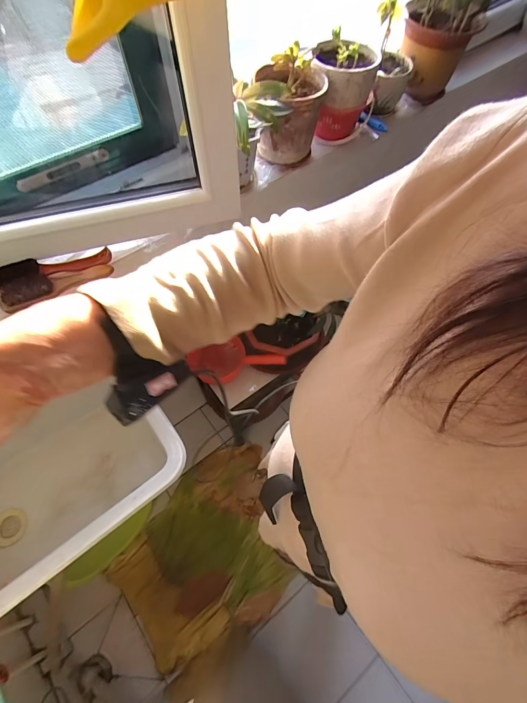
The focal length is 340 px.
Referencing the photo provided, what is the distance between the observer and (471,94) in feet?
3.772

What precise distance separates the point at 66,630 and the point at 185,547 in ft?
1.516

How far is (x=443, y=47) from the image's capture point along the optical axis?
0.875 m

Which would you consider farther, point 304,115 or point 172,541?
point 172,541

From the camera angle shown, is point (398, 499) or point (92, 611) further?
point (92, 611)

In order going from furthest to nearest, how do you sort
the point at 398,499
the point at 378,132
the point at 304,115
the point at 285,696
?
the point at 285,696
the point at 378,132
the point at 304,115
the point at 398,499

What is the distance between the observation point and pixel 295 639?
121.1 centimetres

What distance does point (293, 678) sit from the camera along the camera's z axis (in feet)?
3.766

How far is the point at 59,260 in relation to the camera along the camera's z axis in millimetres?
676

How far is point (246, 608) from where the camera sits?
1.222 m

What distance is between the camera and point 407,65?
934 mm

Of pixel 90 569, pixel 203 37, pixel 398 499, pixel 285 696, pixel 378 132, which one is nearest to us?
pixel 398 499

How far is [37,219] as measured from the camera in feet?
2.018

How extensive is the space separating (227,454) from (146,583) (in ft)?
1.808

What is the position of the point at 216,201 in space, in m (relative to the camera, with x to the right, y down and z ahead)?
(-0.095, -0.302, 0.674)

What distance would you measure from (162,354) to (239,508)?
1.260 meters

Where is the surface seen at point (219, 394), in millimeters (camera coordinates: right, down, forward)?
(-139, 135, 1064)

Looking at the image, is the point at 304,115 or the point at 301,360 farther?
the point at 301,360

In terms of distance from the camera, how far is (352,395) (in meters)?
0.254

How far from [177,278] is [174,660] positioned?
1410 millimetres

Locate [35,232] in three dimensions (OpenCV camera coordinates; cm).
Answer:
(-42.4, -22.2, 62.3)

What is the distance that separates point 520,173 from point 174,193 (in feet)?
2.011

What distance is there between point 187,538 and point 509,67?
2114 millimetres
